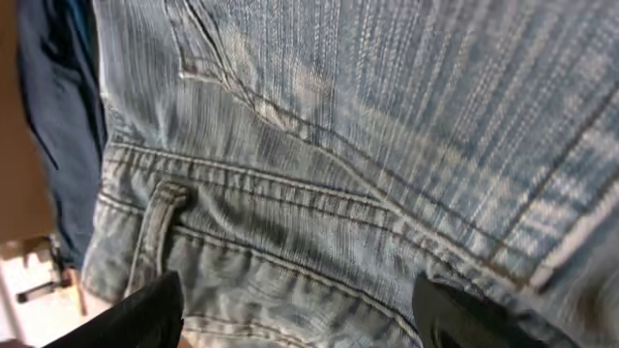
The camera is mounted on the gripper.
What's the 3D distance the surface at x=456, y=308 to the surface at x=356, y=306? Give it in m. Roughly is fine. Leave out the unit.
0.04

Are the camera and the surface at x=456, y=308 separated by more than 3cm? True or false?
True.

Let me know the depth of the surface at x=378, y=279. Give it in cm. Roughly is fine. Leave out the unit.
10

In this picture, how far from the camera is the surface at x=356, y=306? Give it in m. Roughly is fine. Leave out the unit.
0.11

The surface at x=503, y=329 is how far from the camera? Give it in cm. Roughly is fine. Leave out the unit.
6

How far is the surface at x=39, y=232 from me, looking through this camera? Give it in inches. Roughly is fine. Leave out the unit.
24

